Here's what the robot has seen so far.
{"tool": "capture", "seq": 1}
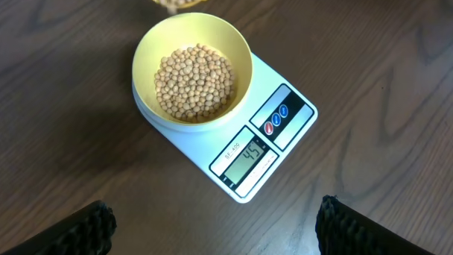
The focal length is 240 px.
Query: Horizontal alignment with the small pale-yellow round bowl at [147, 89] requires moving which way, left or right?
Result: left
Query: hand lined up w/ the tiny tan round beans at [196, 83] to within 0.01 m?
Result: no
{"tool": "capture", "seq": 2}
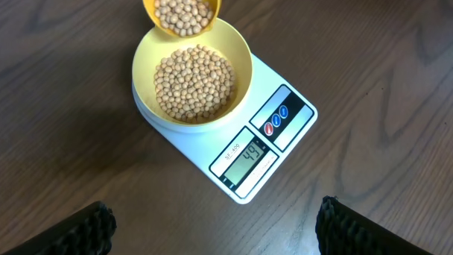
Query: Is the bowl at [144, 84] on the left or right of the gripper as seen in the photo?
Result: left
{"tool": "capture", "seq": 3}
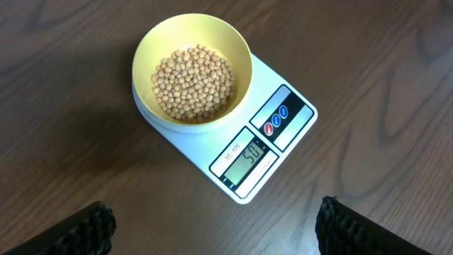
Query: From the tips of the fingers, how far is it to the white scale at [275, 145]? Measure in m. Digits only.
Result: 0.208
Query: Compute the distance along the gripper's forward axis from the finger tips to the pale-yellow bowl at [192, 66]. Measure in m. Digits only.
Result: 0.212
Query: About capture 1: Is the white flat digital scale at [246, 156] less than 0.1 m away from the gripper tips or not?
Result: no
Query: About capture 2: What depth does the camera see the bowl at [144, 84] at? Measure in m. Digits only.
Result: 0.251
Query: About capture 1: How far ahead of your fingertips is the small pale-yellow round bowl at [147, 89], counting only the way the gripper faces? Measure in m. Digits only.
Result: 0.180
